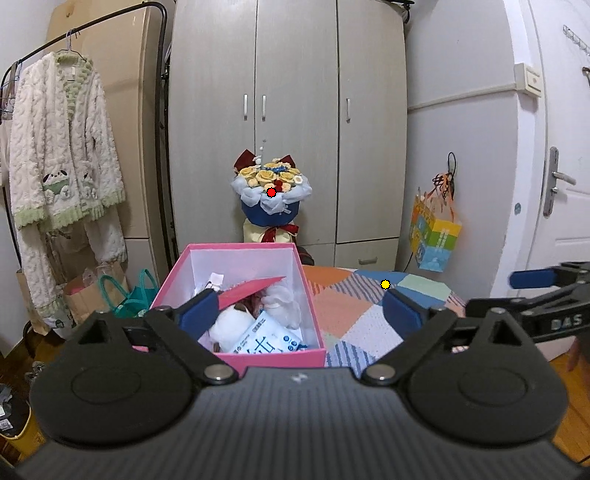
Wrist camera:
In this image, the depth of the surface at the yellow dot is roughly 614 millimetres.
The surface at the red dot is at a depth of 861 millimetres.
